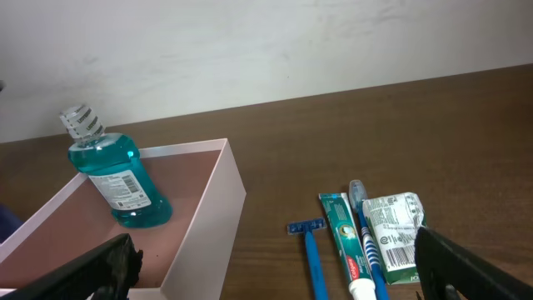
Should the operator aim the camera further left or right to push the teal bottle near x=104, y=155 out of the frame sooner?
right

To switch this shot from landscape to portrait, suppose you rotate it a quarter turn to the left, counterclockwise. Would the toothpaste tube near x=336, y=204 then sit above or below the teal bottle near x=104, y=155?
above

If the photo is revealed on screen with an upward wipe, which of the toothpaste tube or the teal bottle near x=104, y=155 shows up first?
the toothpaste tube

